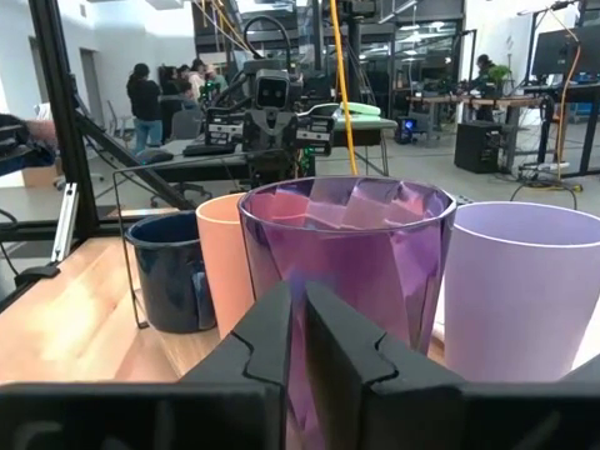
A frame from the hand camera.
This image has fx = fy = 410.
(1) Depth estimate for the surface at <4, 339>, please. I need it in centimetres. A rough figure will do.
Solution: It's 43 cm away.
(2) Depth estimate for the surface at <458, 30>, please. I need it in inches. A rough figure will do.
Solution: 199 in.
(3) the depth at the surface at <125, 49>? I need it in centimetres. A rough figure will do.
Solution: Looks like 459 cm.
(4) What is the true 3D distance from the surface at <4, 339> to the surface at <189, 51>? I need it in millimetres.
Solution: roughly 4781 mm
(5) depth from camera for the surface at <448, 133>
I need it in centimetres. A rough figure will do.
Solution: Its depth is about 568 cm.
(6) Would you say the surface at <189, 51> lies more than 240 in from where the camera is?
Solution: No.
